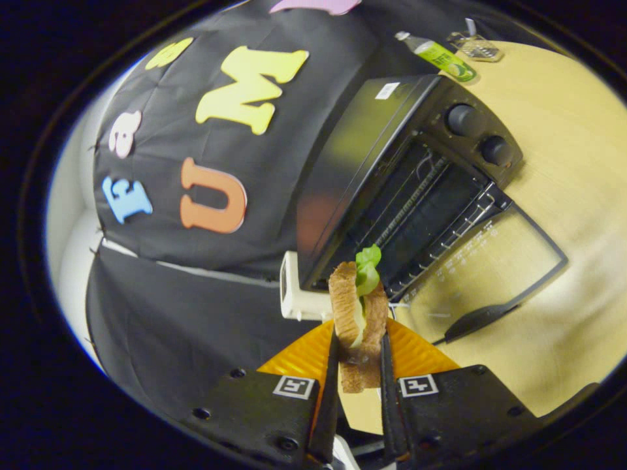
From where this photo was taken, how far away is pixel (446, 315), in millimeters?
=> 250 mm
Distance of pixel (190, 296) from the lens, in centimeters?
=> 90.0 cm
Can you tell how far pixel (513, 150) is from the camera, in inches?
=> 5.3 in
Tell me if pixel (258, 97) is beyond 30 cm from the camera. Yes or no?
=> yes
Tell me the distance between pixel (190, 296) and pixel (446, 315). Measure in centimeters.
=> 108.9 cm
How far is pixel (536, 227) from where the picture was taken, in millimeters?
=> 142 mm
